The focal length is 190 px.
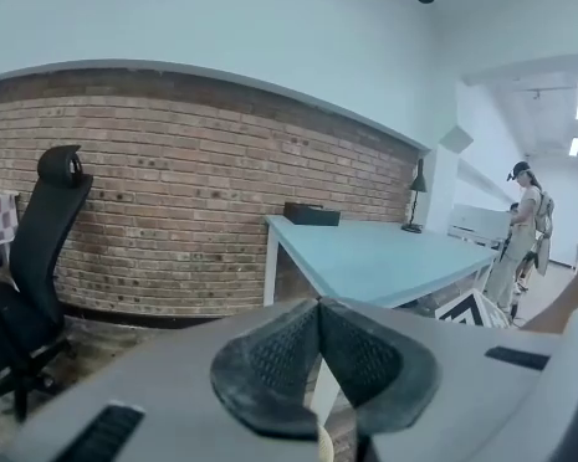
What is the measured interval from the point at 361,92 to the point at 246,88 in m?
0.666

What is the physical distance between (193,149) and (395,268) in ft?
3.340

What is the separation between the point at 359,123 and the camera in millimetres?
1081

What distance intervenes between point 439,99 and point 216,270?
207.8cm

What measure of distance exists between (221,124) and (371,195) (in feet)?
3.520

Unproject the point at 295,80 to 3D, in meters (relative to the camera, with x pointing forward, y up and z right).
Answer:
(0.768, 0.752, 0.010)

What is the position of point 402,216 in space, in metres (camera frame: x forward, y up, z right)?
(1.435, 0.105, 0.966)

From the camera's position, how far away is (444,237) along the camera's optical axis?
3.309 feet

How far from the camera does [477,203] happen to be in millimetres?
1992

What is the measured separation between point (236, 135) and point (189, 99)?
1.019 ft

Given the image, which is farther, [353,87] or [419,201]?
[419,201]

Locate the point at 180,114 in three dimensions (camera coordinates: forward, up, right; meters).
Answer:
(0.786, 0.557, -0.560)

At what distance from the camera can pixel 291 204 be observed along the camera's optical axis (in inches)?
40.31

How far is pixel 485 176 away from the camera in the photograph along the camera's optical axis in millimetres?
1657

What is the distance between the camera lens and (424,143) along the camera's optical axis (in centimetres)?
113.9

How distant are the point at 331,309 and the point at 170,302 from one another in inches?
48.83

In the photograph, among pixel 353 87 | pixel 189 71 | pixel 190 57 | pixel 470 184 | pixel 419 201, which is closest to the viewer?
pixel 190 57

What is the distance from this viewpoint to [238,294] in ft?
3.776

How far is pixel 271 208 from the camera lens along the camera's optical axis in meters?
1.067

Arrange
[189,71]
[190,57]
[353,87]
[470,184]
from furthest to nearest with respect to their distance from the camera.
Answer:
[470,184], [353,87], [189,71], [190,57]

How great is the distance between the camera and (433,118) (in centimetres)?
110.2

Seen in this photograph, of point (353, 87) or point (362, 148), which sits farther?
point (362, 148)

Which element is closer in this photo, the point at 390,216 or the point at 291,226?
the point at 291,226
